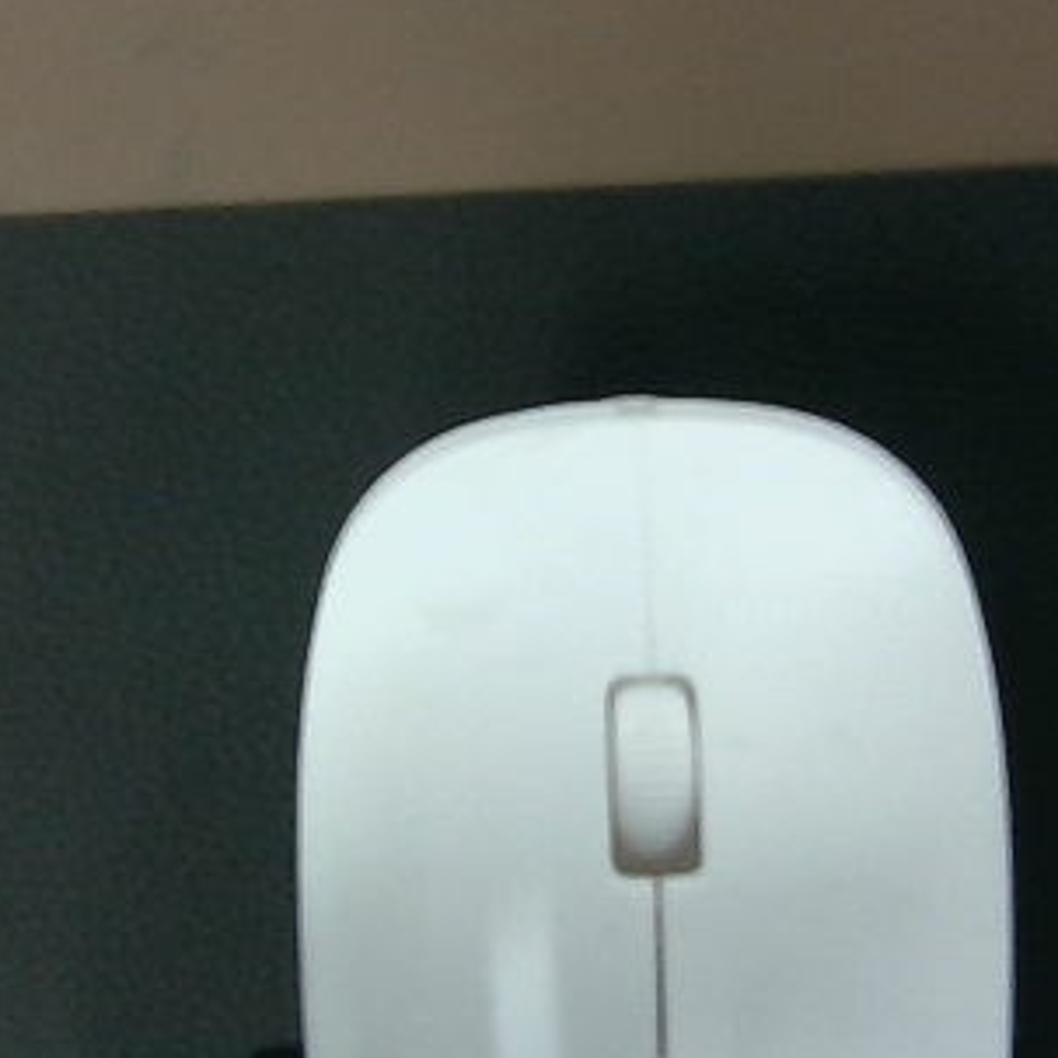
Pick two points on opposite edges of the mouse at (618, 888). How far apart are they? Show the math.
Actual span ≈ 6.0 cm
Endpoints: (302, 888), (1007, 888)
Span in the image = 1007 - 302 = 705 px
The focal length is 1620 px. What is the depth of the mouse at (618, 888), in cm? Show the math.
Depth = focal length × actual span / span in the image = 1620 × 6.0 / 705 = 13.8 cm
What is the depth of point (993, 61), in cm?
15.6
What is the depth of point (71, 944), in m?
0.174
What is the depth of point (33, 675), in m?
0.168
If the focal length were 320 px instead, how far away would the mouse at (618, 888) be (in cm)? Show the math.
Depth = focal length × actual span / span in the image = 320 × 6.0 / 705 = 2.7 cm
